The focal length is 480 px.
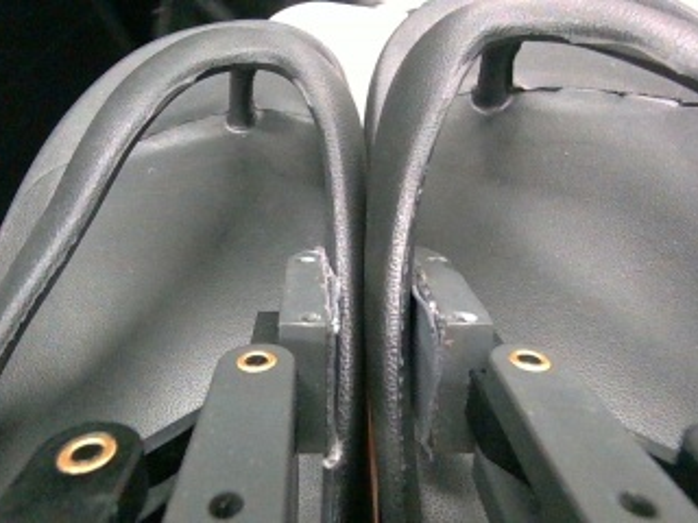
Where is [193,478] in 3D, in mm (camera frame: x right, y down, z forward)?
(-17, 24, 52)

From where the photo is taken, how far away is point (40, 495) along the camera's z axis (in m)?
0.051

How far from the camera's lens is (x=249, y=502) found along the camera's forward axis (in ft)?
0.161

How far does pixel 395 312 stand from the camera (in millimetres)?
92

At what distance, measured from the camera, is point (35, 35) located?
97.6 cm

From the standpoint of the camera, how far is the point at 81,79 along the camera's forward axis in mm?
1108

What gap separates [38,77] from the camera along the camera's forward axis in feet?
3.310

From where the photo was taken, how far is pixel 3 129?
97.1 cm

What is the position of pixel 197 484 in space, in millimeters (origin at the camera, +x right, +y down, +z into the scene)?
(-17, 25, 51)

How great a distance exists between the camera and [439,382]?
0.083 metres

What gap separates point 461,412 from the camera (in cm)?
8.4

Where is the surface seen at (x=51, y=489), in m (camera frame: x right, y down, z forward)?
(-0.034, 0.026, 0.052)
